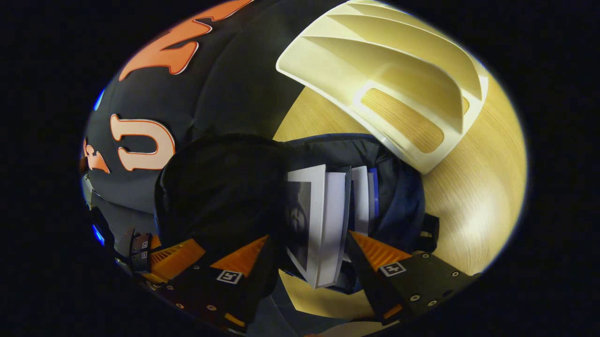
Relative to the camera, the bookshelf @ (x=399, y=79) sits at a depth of 170 mm.
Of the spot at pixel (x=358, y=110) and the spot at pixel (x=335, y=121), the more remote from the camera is the spot at pixel (x=335, y=121).
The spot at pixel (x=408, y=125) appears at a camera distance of 170 mm.
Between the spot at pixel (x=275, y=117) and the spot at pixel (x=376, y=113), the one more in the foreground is the spot at pixel (x=376, y=113).
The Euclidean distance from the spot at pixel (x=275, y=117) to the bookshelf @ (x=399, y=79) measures 421 mm.
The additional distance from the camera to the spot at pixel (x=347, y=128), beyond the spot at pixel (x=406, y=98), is 118 mm.
